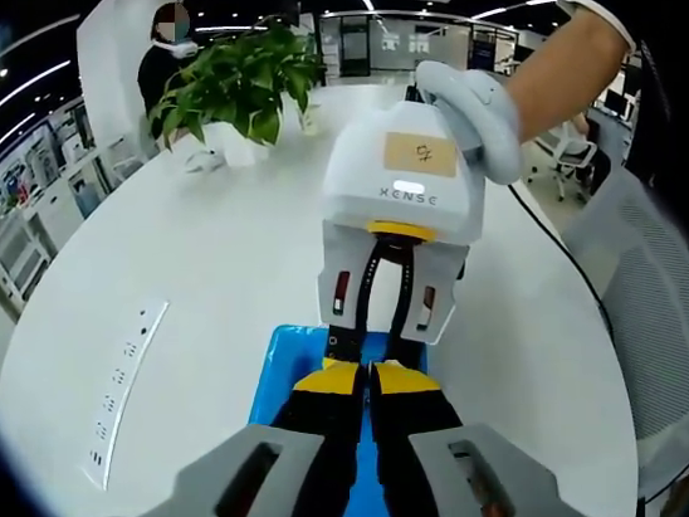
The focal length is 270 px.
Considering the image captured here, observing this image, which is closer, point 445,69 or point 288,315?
point 445,69

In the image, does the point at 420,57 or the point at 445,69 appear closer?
the point at 445,69

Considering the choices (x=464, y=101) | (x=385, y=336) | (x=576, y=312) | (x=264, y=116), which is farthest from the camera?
(x=264, y=116)

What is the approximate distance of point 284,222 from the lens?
1.319 ft

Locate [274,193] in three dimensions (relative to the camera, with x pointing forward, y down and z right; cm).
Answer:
(46.8, -11.9, -13.0)

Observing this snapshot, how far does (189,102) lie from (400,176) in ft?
1.73

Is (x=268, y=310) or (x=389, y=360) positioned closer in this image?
(x=389, y=360)

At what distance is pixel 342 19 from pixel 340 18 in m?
0.07

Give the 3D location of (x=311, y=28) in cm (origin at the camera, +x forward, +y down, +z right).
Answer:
(121.4, -145.1, -25.1)

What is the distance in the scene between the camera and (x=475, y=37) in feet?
11.96

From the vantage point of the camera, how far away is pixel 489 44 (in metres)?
3.63

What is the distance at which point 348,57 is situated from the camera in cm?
487.4

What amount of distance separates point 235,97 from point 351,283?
0.46 meters

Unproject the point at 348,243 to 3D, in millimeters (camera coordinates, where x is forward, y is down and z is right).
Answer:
(152, -9, 2)

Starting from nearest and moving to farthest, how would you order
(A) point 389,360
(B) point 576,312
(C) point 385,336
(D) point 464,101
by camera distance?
(D) point 464,101, (A) point 389,360, (C) point 385,336, (B) point 576,312

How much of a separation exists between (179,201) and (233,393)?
451 millimetres

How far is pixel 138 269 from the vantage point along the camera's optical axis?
349 millimetres

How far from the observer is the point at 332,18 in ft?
13.68

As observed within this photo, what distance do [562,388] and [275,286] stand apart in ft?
1.12

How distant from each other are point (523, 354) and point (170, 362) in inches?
14.94

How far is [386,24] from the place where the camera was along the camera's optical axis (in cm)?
414.2

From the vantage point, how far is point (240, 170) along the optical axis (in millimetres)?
566

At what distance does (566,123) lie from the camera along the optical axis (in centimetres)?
122.2
